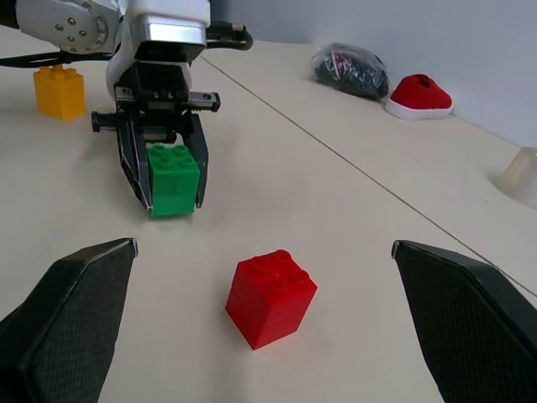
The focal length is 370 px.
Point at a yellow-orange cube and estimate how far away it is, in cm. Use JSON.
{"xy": [58, 91], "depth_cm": 32.4}
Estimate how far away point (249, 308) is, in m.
0.19
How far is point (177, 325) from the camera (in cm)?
19.6
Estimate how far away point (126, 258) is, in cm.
9.3
